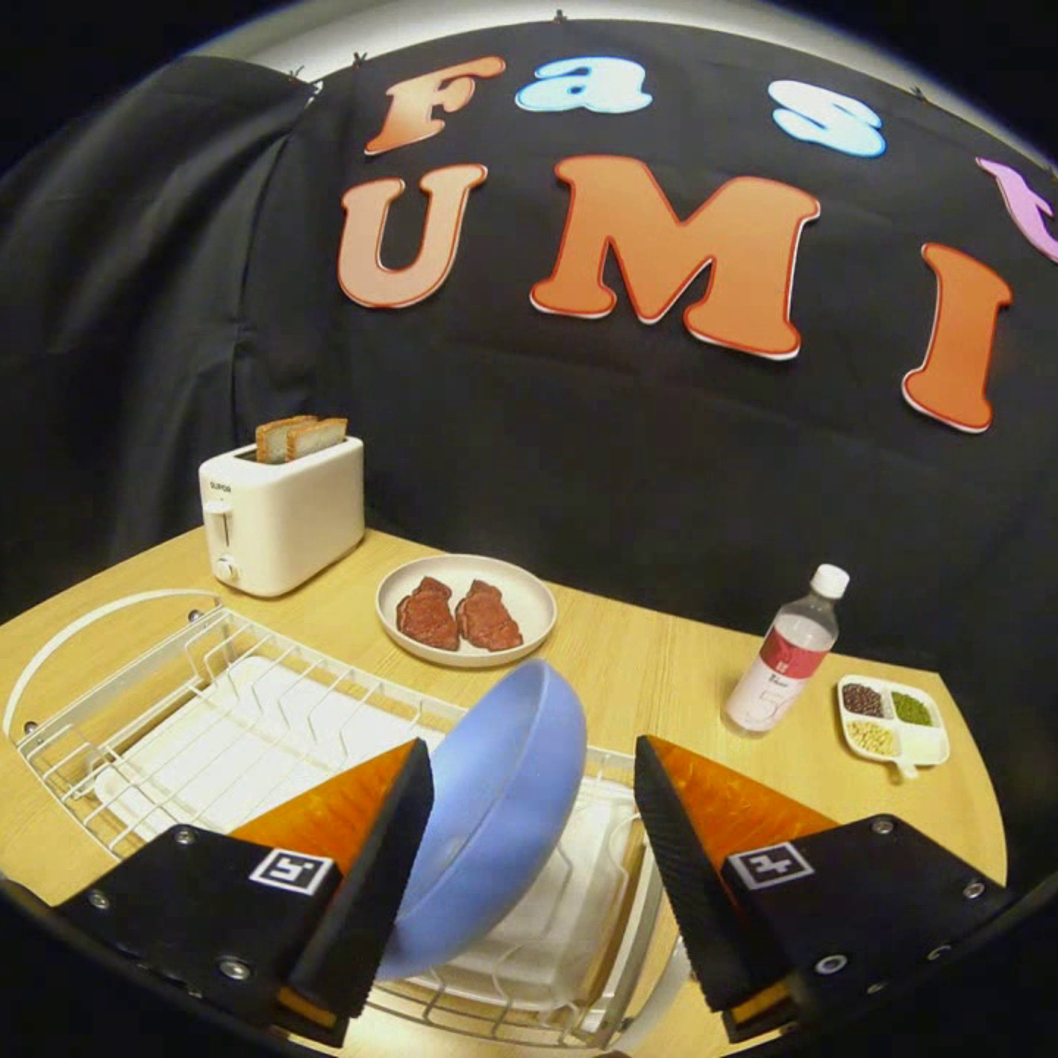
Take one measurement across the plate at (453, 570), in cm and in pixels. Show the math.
Actual span: about 18.8 cm
Edge pixels: (376, 607), (556, 616)
Span in the image = sqrt((556 - 376)^2 + (616 - 607)^2) = 180 px
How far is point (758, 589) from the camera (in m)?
0.585
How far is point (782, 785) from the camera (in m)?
0.314
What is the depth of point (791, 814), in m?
0.082
